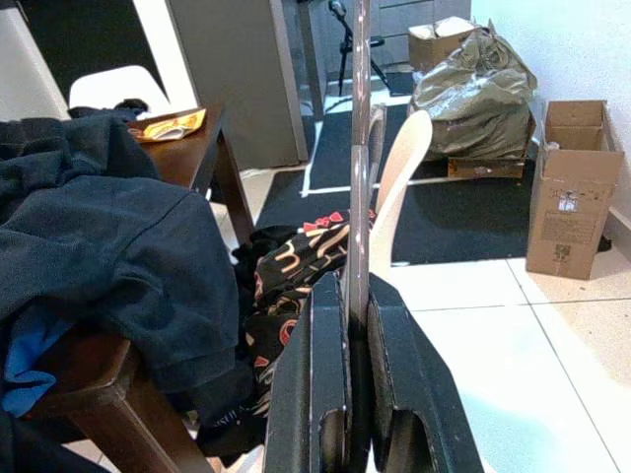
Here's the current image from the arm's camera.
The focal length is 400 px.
Determine whether the spot at column 118, row 439 is located at a distance greater than 30 in from the camera.
=> No.
In this image, which is closer: the spot at column 131, row 175 or the spot at column 612, row 290?
=> That would be the spot at column 131, row 175.
Would the spot at column 343, row 458 be more than 1 in from the camera in this shot?
=> Yes.
